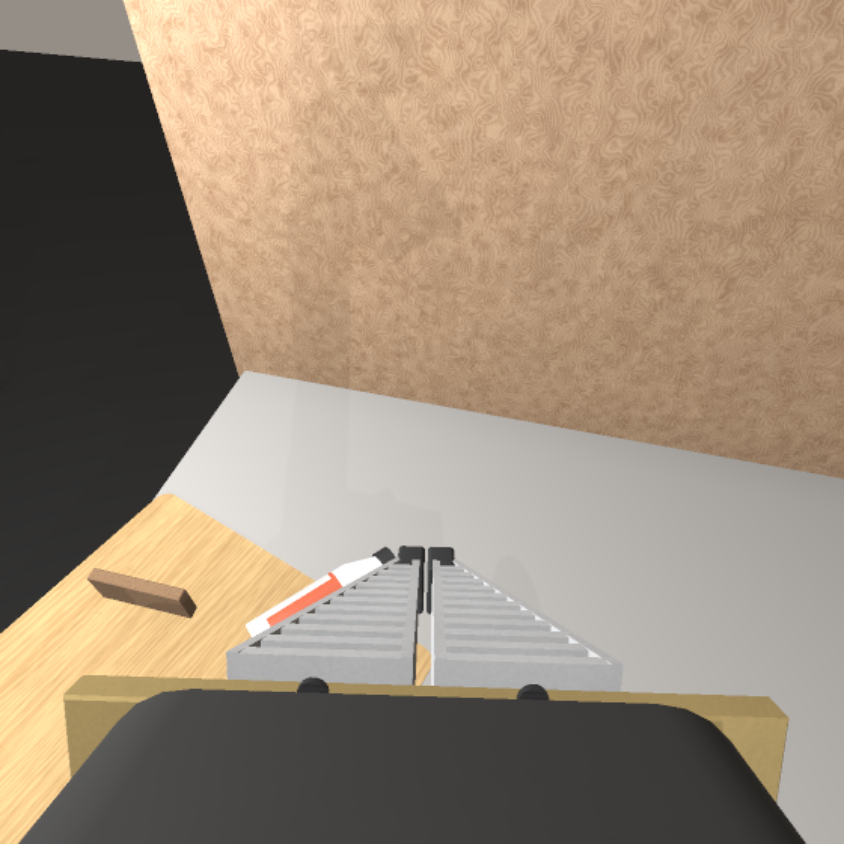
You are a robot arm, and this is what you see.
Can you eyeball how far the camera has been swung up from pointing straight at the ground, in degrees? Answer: 43°
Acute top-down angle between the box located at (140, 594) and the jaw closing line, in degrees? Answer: 11°
